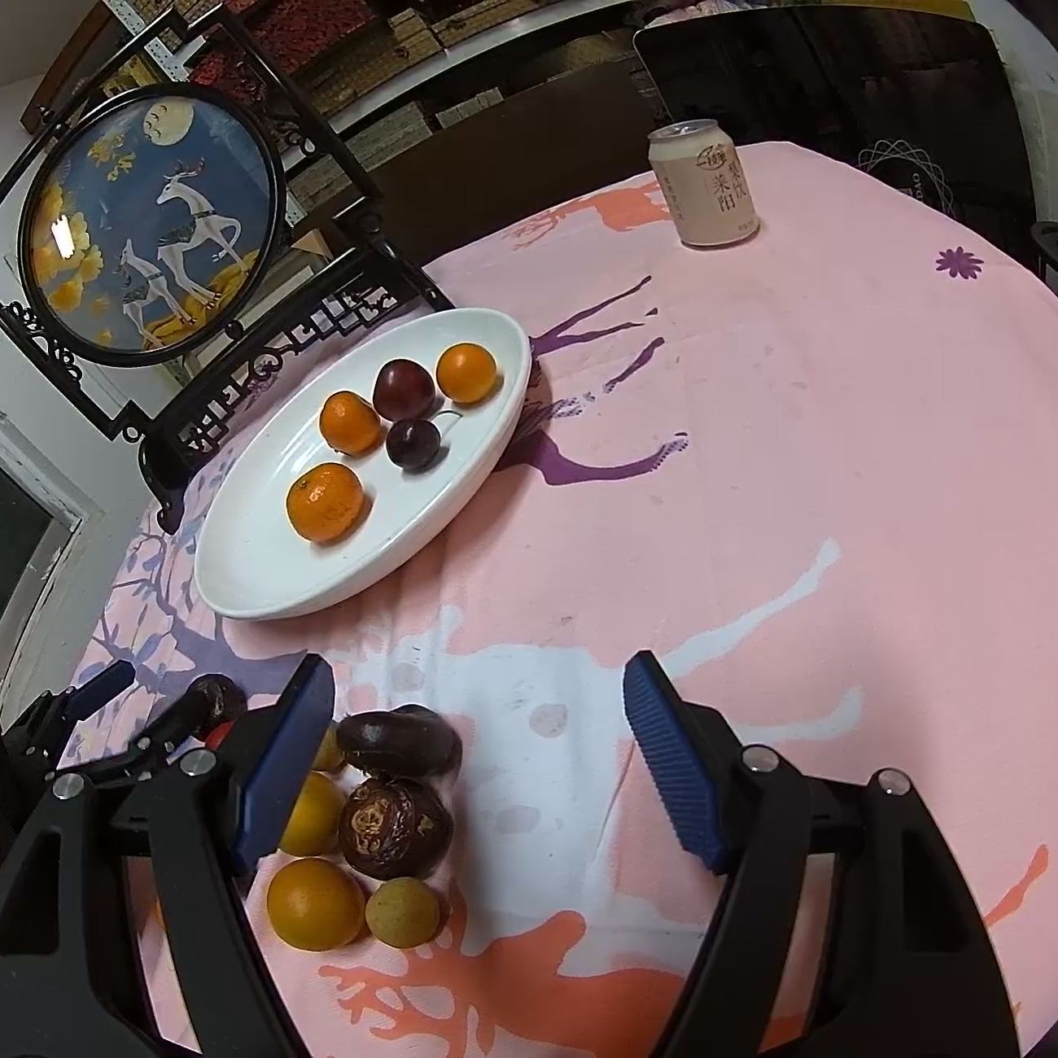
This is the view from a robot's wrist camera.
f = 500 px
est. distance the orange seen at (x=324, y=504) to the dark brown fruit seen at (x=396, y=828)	16.9 cm
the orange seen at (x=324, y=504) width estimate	4.5 cm
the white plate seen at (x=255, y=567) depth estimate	30.1 cm
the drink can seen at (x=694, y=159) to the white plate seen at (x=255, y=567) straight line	39.4 cm
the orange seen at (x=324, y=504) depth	25.5 cm
